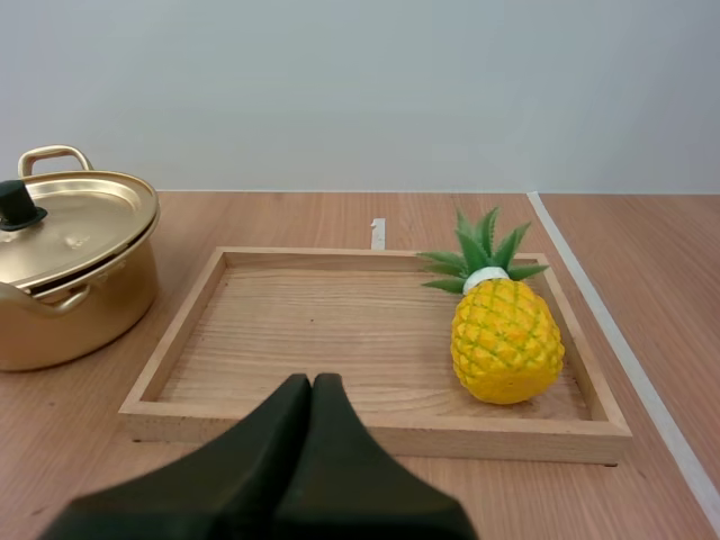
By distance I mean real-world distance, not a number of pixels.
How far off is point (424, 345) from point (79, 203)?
0.875 feet

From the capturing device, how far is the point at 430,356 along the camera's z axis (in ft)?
0.906

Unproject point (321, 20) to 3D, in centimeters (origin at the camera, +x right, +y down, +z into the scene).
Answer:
(-3.9, -22.4, 38.2)

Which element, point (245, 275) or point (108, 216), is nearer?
point (108, 216)

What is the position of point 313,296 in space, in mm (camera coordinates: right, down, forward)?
(-38, 16, 325)

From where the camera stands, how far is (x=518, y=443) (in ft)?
0.720

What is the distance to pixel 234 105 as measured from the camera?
1.414ft

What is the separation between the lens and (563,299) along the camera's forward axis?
292mm

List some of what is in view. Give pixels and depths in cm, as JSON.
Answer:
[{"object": "small yellow pineapple", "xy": [506, 339], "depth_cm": 21.3}]

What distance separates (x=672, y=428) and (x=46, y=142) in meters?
0.606

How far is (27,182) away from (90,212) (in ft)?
0.291

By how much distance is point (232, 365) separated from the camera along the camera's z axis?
27.2 centimetres

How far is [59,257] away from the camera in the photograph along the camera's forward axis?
0.261m

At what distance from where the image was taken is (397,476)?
6.4 cm

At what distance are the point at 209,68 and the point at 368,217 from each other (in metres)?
0.207

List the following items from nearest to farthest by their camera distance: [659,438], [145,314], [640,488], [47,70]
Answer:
[640,488] < [659,438] < [145,314] < [47,70]

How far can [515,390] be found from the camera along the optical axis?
22.2cm

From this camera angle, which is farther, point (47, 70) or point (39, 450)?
point (47, 70)
